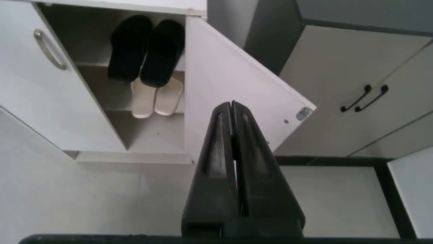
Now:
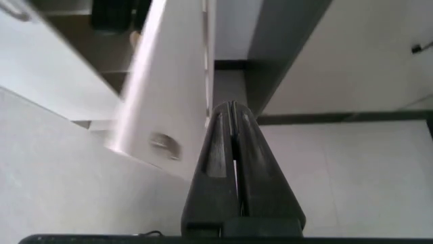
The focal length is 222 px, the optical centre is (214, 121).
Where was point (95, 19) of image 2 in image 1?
[110, 70]
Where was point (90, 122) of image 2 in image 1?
[79, 152]
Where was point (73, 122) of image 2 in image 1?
[63, 152]
